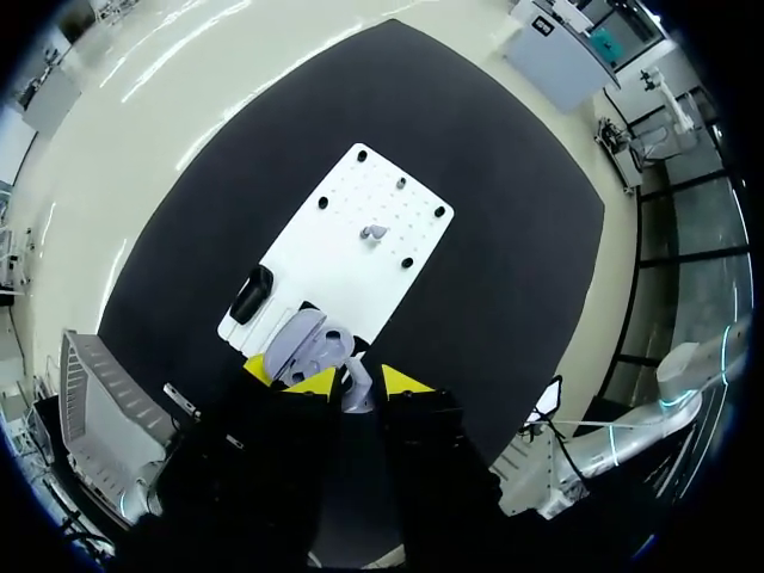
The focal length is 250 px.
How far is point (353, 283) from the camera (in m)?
0.284
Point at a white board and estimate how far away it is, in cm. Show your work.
Location: (353, 277)
Endpoints: (281, 233), (393, 310)
Size in the image = sqrt((393 - 281)**2 + (310 - 233)**2) = 136 px
Physical size ~ 15.7 cm
Depth = focal length * physical size / size in the image = 250 * 15.7 / 136 = 28.9 cm
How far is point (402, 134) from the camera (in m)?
0.314
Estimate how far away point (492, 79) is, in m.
0.365
